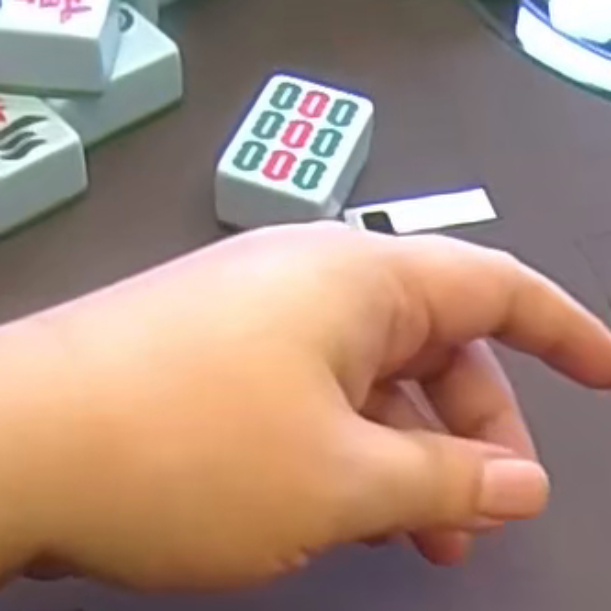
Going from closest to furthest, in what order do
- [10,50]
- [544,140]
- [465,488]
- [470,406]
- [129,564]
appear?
1. [129,564]
2. [465,488]
3. [470,406]
4. [10,50]
5. [544,140]

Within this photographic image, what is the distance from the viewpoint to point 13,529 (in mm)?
192

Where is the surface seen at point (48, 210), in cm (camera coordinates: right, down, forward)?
(-8.4, -3.1, 37.1)

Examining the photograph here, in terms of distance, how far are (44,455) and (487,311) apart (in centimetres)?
10.3

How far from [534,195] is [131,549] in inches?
9.32

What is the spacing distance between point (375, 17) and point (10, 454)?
0.311 metres

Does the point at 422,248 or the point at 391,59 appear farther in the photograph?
the point at 391,59

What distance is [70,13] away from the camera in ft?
1.185

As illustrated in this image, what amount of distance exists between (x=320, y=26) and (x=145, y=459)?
0.945ft

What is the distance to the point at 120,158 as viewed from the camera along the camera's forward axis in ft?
1.287

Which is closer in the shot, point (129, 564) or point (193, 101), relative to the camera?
point (129, 564)

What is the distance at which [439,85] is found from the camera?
43.1 centimetres

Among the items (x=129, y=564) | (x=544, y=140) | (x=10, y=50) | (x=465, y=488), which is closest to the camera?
(x=129, y=564)

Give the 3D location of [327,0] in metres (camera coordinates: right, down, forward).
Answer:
(0.009, -0.124, 0.461)

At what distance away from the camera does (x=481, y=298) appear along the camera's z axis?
245 mm

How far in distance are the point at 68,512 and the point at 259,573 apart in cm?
3.8

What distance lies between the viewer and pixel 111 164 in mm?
391

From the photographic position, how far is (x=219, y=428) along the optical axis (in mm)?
202

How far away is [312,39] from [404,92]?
45mm

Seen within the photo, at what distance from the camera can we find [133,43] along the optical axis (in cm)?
39.3

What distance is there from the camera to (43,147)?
1.176 feet

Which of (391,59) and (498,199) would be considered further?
(391,59)

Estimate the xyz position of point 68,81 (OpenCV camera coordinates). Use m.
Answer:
(-0.076, -0.072, 0.364)
